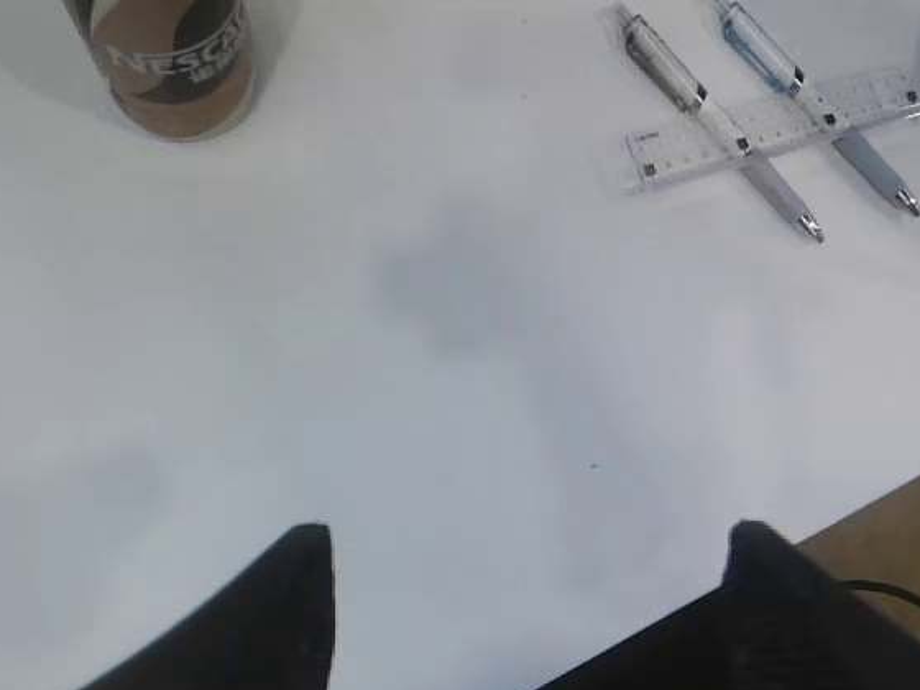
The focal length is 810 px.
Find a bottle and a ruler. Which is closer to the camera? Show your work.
Bottle: pixel (170, 66), depth: about 27.9 cm
Ruler: pixel (777, 130), depth: about 39.4 cm
Compare the depths: 27.9 < 39.4
Closer: bottle
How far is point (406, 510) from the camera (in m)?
0.328
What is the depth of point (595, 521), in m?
0.344
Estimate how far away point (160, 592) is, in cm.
30.3
